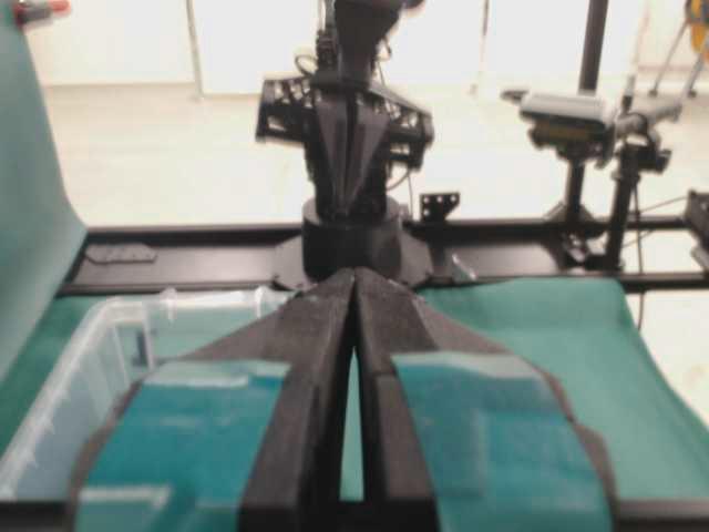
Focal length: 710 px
camera depth of the spot at pixel x=165, y=124 (cm): 330
the spot at pixel x=152, y=30 depth (from camera) (cm): 356
depth at the spot at pixel x=594, y=52 (cm): 87
